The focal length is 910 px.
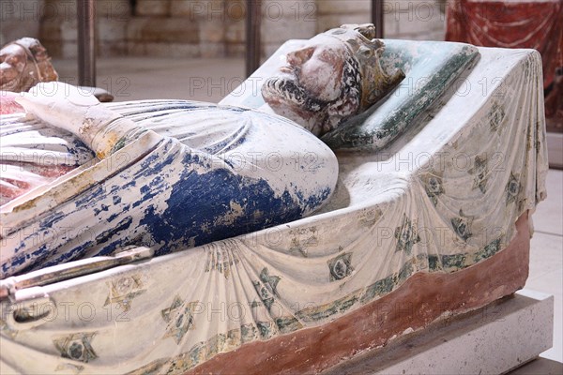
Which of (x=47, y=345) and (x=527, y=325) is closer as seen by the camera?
(x=47, y=345)

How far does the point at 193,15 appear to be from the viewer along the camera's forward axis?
34.3ft

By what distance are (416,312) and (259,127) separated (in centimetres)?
84

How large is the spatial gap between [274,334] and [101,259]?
0.59 meters

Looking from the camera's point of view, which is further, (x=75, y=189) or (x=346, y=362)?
(x=346, y=362)

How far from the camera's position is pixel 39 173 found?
2514 mm

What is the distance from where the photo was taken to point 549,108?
268 inches

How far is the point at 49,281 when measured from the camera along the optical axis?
7.26 feet

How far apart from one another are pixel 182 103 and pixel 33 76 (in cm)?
220

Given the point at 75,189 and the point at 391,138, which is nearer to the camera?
the point at 75,189

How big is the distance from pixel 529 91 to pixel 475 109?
0.97 feet

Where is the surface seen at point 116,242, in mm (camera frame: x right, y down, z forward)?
(-449, 150, 2469)

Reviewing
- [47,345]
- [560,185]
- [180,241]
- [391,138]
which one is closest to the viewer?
[47,345]

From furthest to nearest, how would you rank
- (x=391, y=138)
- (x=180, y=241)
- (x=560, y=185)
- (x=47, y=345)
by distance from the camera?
(x=560, y=185) → (x=391, y=138) → (x=180, y=241) → (x=47, y=345)

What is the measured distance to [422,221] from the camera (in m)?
3.03

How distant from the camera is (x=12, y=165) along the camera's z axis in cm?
249

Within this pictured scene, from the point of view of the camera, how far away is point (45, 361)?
85.4 inches

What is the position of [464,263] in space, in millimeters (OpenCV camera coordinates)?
(652, 272, 3223)

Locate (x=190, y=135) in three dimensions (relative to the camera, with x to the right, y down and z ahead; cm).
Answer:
(-28, -16, 276)

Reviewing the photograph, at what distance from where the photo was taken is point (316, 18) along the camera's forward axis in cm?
944

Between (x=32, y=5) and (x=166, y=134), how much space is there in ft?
27.1

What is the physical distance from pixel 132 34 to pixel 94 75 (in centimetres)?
521

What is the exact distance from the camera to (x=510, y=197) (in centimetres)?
336
